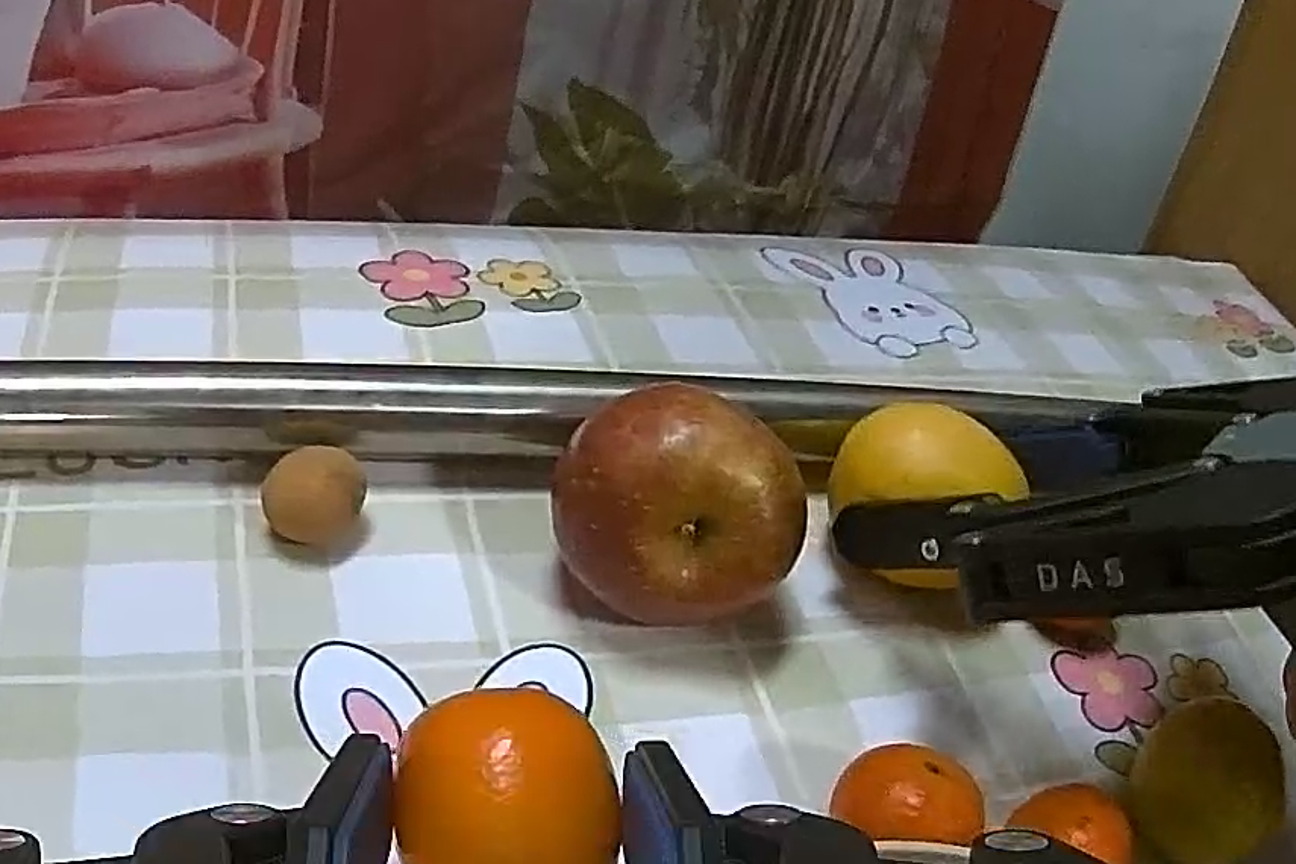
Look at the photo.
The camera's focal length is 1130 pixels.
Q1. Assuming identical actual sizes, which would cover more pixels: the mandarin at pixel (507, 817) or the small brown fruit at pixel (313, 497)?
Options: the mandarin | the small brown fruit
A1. the mandarin

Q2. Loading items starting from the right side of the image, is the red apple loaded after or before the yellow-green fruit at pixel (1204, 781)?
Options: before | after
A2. after

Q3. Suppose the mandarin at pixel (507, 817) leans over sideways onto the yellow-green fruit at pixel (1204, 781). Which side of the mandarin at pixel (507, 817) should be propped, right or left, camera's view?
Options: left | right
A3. right

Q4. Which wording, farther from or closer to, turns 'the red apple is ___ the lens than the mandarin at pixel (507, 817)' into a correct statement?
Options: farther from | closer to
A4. farther from

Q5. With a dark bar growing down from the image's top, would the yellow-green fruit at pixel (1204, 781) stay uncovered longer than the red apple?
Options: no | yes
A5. yes

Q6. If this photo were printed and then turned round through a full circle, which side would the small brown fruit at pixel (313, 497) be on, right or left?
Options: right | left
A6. left

